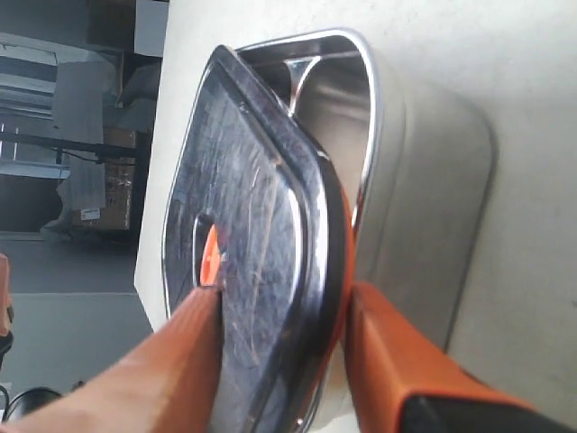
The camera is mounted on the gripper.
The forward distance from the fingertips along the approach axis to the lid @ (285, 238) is 0.7 inches.
